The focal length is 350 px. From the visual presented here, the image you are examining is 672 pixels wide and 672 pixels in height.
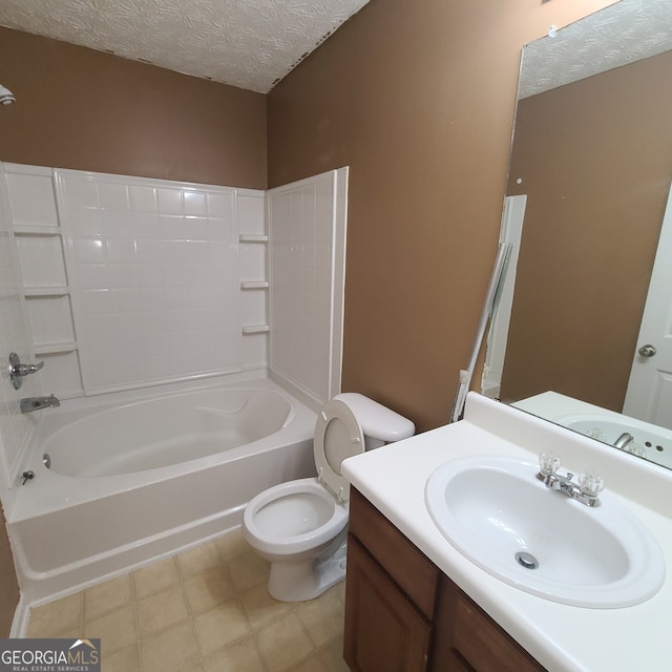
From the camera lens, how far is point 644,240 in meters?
0.84

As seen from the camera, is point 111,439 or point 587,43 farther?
point 111,439

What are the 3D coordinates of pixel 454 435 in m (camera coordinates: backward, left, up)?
(-1.13, -0.38, -0.32)

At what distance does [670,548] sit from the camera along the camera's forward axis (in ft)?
2.32

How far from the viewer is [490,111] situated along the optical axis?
1102mm

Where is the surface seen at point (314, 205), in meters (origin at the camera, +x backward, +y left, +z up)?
(-1.99, 0.12, 0.74)

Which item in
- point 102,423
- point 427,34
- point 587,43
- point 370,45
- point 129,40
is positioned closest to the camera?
point 587,43

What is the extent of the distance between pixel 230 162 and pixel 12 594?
8.06 ft

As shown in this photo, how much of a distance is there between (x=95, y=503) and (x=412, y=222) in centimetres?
174

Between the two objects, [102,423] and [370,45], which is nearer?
[370,45]

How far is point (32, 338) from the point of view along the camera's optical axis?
1.99 m

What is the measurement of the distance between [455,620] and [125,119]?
2708 millimetres

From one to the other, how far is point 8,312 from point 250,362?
56.4 inches

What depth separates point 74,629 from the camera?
1330mm

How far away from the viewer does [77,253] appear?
2.05 metres

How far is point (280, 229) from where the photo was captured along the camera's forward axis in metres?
2.42

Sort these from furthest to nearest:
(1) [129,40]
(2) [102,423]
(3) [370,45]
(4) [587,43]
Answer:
(2) [102,423] > (1) [129,40] > (3) [370,45] > (4) [587,43]

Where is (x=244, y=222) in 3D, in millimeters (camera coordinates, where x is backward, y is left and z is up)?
(-2533, 658, 817)

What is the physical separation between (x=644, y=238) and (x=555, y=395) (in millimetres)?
456

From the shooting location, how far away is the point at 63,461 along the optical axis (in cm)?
194

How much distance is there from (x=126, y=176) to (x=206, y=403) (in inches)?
60.0

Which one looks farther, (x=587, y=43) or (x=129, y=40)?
(x=129, y=40)

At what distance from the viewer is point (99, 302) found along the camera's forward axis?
216cm
